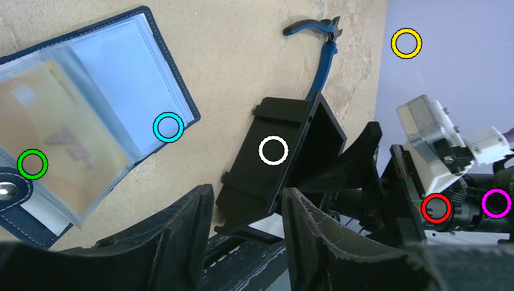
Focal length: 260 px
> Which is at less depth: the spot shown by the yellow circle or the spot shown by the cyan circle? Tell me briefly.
The spot shown by the cyan circle, it seems.
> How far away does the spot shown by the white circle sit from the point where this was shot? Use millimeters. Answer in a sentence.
It's 285 millimeters away.
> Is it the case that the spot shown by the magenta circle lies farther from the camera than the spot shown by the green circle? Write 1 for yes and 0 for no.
1
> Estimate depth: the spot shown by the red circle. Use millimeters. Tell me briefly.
Around 228 millimeters.
